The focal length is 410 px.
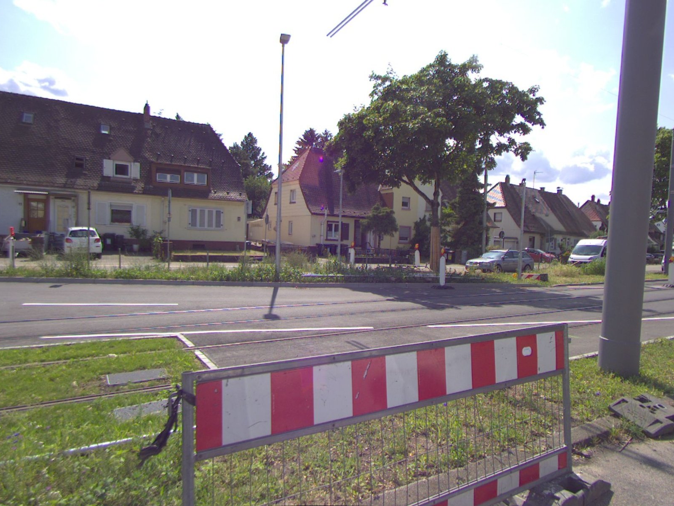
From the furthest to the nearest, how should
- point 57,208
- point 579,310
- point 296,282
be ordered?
point 57,208 > point 296,282 > point 579,310

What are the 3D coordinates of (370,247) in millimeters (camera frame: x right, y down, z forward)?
(2653, -427, 33272)

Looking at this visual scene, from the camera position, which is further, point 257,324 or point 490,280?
point 490,280

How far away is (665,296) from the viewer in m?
15.7

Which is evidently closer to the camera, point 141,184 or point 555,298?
point 555,298

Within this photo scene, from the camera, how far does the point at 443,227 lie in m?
37.1

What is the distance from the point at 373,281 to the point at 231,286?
18.4 ft

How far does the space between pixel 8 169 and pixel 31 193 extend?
1.69m

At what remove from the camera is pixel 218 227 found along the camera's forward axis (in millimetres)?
28862

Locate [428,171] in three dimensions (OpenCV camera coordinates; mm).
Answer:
(4577, -3909, 21023)

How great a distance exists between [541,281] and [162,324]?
16874mm

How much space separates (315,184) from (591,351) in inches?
1173

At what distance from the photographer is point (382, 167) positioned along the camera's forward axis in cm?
2021

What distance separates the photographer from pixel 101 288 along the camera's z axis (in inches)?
439

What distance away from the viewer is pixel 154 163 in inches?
1065

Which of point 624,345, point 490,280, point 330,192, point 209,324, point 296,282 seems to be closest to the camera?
point 624,345

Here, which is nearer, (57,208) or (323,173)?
(57,208)

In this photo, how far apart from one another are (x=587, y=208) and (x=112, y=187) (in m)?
70.6

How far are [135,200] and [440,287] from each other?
66.8 feet

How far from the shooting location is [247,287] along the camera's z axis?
13.2 metres

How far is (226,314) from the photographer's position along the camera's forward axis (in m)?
8.56

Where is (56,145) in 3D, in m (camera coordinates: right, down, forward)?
(-17.51, -6.43, 25.32)

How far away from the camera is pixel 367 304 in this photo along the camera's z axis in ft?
35.3
